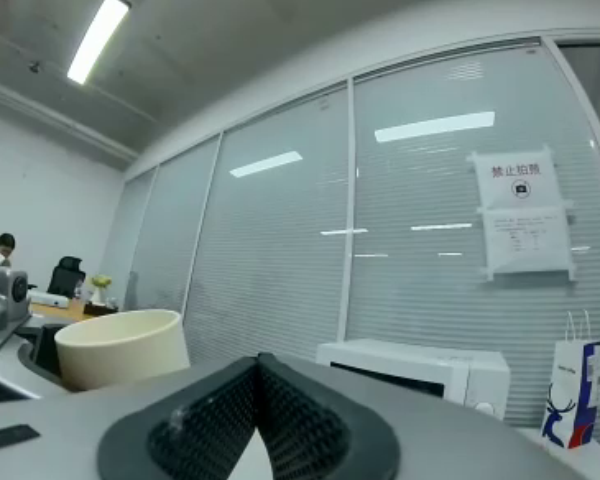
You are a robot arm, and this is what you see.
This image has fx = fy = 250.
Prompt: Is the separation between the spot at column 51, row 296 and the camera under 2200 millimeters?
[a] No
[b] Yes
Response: b

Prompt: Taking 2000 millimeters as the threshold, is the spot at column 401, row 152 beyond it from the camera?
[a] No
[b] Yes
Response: a

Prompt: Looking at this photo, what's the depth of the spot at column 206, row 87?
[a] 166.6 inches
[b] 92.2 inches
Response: b

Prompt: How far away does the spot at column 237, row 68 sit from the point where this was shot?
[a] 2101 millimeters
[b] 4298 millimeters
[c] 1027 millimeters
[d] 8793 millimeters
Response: a

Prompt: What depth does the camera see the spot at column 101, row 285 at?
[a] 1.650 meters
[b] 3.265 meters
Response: a

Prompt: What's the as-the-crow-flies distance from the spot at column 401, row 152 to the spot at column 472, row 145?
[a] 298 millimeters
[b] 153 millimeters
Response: a

